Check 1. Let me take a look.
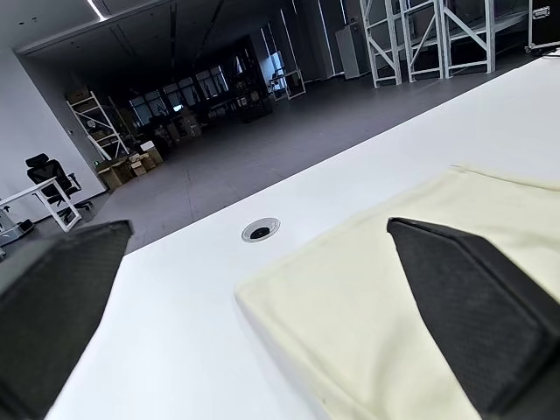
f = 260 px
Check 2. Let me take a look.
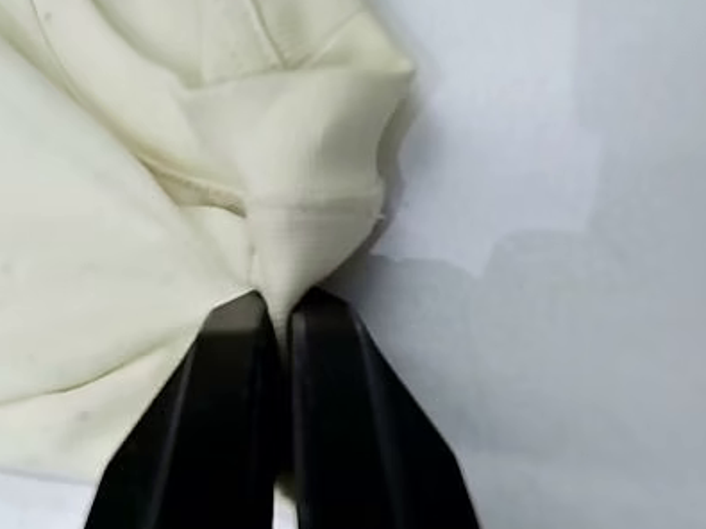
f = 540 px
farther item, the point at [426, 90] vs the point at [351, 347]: The point at [426, 90].
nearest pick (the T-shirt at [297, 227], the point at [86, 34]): The T-shirt at [297, 227].
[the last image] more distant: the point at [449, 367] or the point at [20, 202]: The point at [20, 202].
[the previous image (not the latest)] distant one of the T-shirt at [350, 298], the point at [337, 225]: The point at [337, 225].
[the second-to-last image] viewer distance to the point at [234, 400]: 8.1 in.
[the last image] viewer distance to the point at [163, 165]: 4.2 in.
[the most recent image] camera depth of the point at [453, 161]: 3.8 in.
